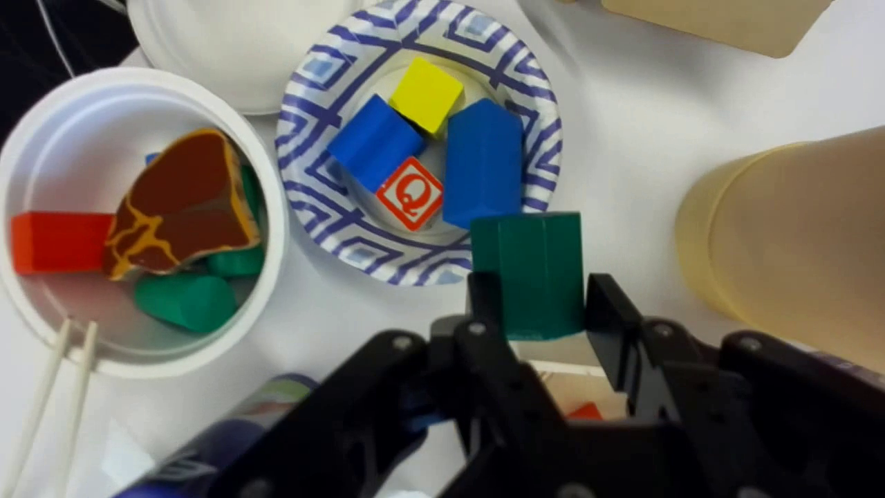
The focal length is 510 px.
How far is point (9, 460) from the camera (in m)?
0.34
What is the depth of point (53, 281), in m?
0.27
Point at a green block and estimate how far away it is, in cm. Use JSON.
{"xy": [532, 272], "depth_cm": 16.8}
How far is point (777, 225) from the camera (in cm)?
20.1
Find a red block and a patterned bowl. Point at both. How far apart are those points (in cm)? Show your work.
Red block: pixel (62, 242), depth: about 25.2 cm
Patterned bowl: pixel (300, 131), depth: about 26.7 cm
Difference in the image plane: about 12.8 cm
Depth difference = 26.7 - 25.2 = 1.5 cm
Distance = sqrt(difference in the image plane^2 + depth difference^2) = sqrt(12.8^2 + 1.5^2) = 12.9 cm
